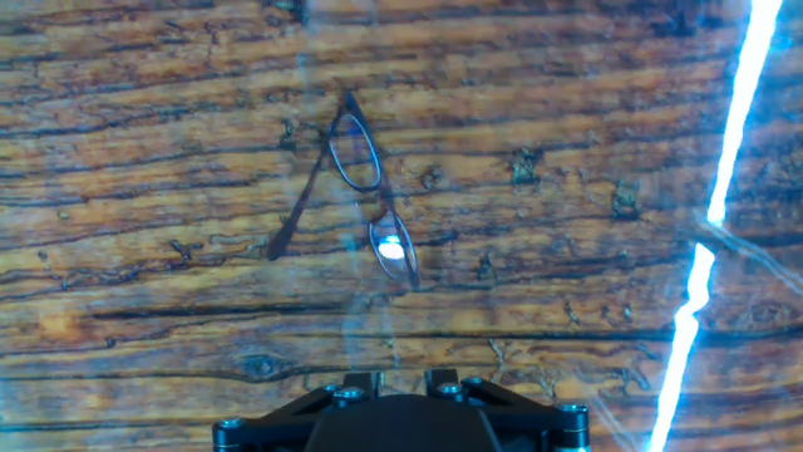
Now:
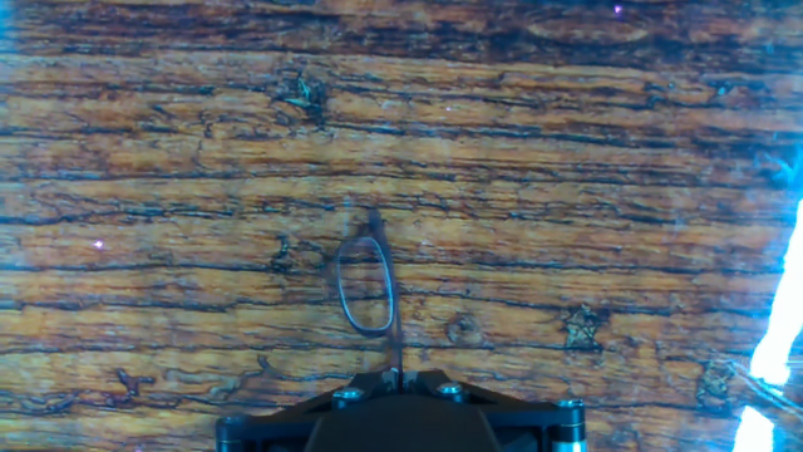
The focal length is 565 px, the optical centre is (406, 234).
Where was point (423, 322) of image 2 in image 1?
[403, 176]
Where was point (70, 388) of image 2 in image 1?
[136, 260]
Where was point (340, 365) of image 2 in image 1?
[345, 217]
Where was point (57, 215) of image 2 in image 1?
[103, 122]
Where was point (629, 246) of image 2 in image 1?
[554, 97]
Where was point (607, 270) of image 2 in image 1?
[539, 119]
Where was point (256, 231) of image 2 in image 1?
[265, 118]
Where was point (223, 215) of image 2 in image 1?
[237, 107]
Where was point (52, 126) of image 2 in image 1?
[86, 48]
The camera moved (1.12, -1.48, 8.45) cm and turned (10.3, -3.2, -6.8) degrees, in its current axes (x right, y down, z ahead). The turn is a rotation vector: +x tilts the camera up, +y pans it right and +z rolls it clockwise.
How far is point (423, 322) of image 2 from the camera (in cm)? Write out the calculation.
Same point in image 1: (403, 176)
Lens distortion: small
With the camera's turn undone = (403, 176) rotated by (-10.3, 3.2, 6.8) degrees = (435, 280)
Shift in y = 280 − 322 = -42 px
Pixels from centre = 280 − 234 = 46 px
Depth = (focal length × move down − pixels from centre × move ahead) / shift = (565 × (-1.48) − 46 × 8.45) / (-42) = (-836.2 − 388.7) / (-42) = -1224.9 / (-42) = 29.2 cm
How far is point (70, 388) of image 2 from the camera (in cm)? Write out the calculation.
Same point in image 1: (136, 260)
Lens distortion: small
With the camera's turn undone = (136, 260) rotated by (-10.3, 3.2, 6.8) degrees = (162, 331)
Shift in x = 162 − 70 = 92 px
Pixels from centre = 162 − 406 = -244 px
Depth = (focal length × move right − pixels from centre × move ahead) / shift = (565 × 1.12 − (-244) × 8.45) / 92 = (632.8 − (-2061.8)) / 92 = 2694.6 / 92 = 29.3 cm
